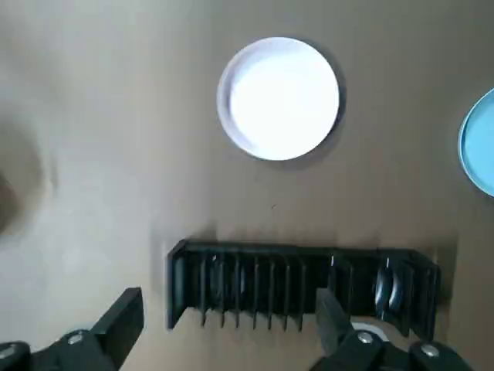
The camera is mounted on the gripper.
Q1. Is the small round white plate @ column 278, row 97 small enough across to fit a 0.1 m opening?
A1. No

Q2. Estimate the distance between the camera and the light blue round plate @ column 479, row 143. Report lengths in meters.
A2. 0.474

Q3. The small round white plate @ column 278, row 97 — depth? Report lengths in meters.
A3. 0.482

